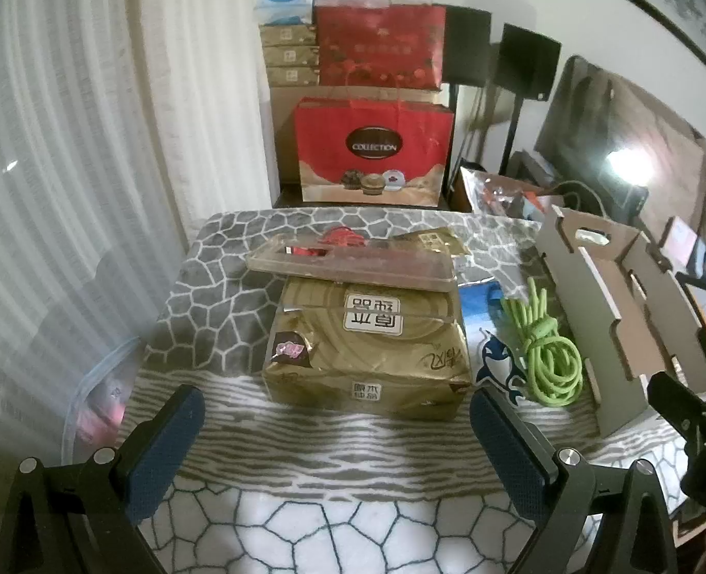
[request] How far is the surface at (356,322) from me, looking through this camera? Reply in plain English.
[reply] 0.194m from the camera.
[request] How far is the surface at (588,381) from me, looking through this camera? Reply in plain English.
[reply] 0.220m from the camera.
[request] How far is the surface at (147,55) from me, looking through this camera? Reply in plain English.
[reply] 0.221m from the camera.
